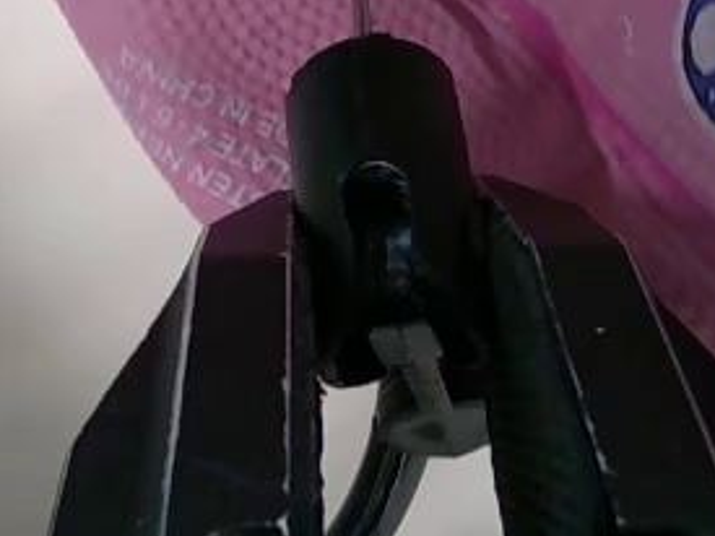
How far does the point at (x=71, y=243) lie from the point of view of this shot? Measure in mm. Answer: 203 mm.
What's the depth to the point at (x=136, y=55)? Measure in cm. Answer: 12.1 cm.
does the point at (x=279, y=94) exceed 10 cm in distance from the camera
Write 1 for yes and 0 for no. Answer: 1
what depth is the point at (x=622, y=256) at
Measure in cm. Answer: 8.2 cm.
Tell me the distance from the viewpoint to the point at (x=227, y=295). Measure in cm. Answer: 7.7 cm.
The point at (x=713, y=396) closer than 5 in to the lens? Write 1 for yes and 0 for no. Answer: 1
